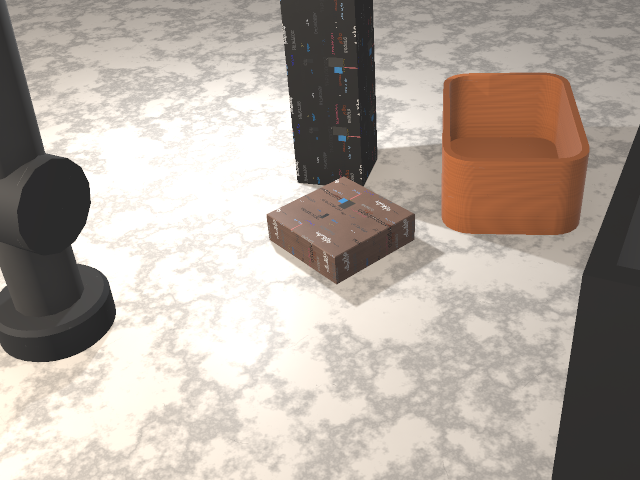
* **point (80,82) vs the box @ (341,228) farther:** Point (80,82)
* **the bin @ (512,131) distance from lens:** 92.2 centimetres
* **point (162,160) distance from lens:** 94.4 centimetres
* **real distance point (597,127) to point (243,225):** 44.2 centimetres
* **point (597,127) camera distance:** 93.9 centimetres
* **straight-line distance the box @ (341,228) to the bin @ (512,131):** 29.5 centimetres
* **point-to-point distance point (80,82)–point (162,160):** 30.3 centimetres
